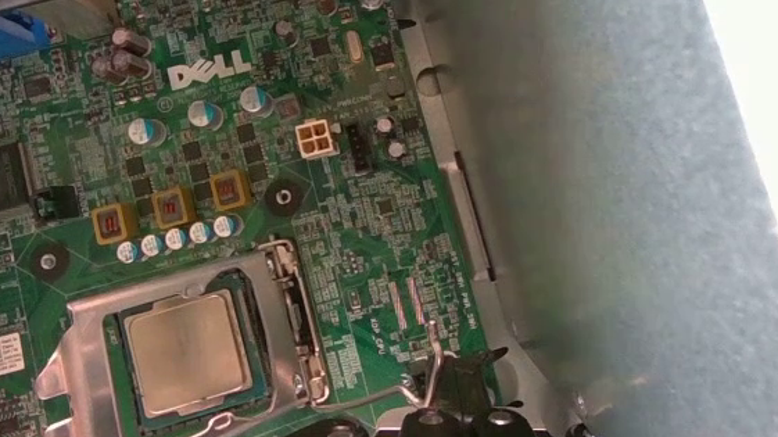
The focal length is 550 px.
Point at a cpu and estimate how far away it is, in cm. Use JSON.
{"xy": [185, 354], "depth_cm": 16.2}
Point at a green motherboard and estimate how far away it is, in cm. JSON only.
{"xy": [223, 174], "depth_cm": 16.7}
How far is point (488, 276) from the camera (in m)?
0.182
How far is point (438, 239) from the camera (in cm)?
17.5
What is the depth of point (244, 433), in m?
0.166
